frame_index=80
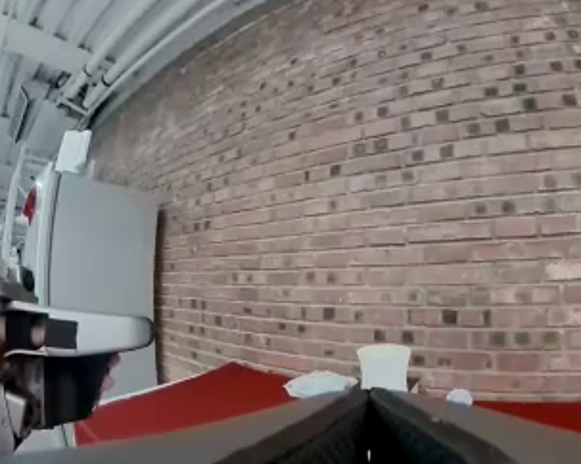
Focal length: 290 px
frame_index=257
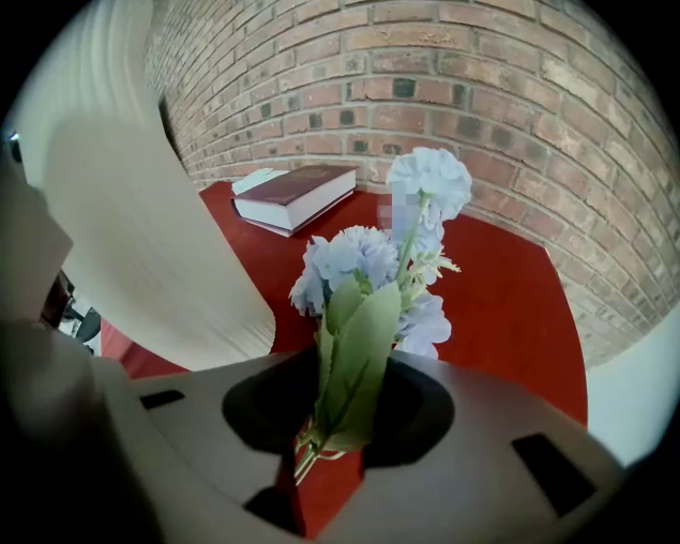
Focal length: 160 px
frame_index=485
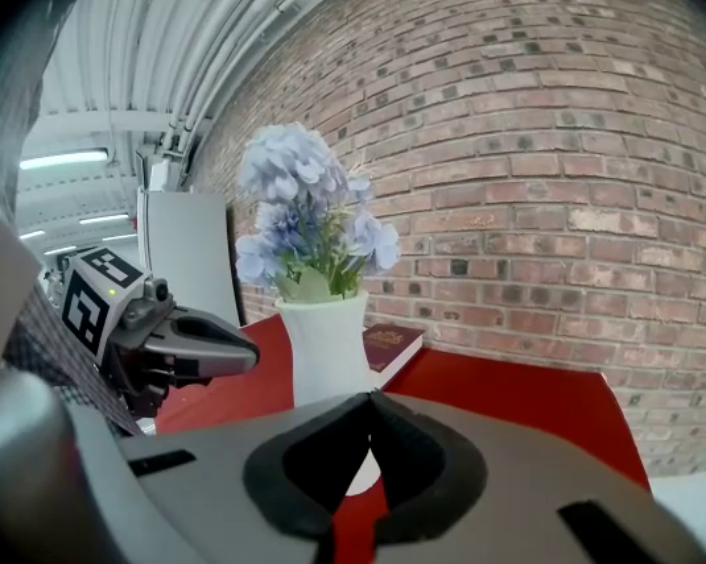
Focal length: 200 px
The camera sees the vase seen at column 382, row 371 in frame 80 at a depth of 0.36m.
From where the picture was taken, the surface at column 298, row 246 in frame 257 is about 0.24m away.
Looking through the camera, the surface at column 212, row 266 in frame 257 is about 0.08m away.
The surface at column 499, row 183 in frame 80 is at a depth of 0.63m.
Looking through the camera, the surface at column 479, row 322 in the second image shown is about 0.15m away.
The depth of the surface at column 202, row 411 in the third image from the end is 0.69m.
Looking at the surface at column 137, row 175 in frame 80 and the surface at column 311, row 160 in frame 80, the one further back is the surface at column 137, row 175 in frame 80.
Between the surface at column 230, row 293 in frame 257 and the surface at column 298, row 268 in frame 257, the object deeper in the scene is the surface at column 298, row 268 in frame 257.
